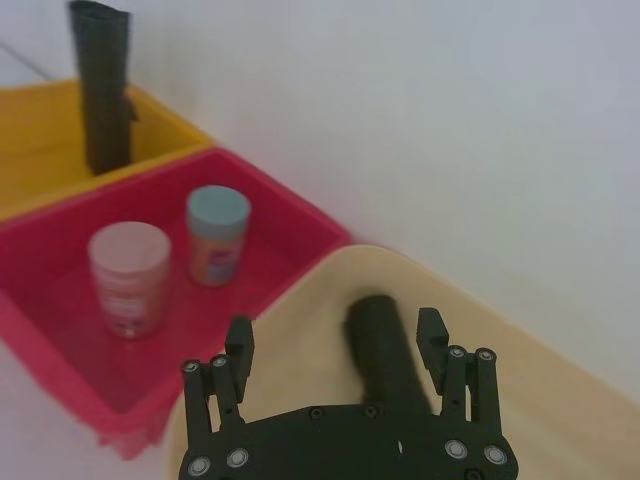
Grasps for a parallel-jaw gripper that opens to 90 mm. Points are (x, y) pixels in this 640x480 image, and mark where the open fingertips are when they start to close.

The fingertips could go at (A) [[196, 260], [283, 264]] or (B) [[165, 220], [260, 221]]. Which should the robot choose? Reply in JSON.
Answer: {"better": "B", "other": "slips"}

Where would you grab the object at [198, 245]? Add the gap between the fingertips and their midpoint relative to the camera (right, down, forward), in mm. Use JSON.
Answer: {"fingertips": [[173, 226], [257, 236]], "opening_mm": 70, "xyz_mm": [-90, -7, 336]}

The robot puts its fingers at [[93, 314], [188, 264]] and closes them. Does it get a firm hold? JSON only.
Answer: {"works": true}

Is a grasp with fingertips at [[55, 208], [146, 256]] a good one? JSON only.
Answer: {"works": false, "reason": "finger_hits_object"}

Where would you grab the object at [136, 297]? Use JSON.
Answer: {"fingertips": [[76, 281], [184, 269]]}

